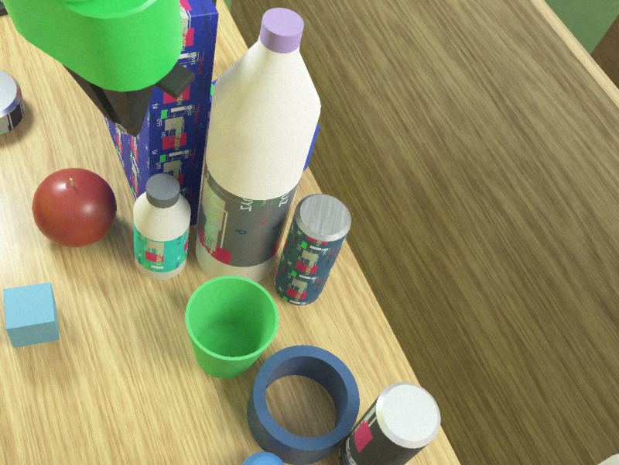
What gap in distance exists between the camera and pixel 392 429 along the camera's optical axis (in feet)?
1.70

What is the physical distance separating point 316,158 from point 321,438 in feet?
3.24

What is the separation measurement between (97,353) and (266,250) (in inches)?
7.38

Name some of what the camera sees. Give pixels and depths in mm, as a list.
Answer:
- cup [230, 325]: 680 mm

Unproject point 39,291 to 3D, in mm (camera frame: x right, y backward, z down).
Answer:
(-249, -621, 54)

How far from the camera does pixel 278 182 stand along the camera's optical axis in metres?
0.57

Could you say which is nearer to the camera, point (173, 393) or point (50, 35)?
point (50, 35)

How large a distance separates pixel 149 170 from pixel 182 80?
0.987ft

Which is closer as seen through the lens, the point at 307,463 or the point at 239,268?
the point at 307,463

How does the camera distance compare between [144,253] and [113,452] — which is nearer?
[113,452]

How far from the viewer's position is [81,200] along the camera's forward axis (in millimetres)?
647

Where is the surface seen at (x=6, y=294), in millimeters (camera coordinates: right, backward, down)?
(-275, -613, 56)

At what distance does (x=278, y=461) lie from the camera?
0.58 meters

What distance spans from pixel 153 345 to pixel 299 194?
9.81 inches

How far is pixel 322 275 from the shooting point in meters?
0.66

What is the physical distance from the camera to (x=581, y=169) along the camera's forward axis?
2.668 feet

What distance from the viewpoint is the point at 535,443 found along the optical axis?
1025mm

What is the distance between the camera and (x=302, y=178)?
80.8 centimetres
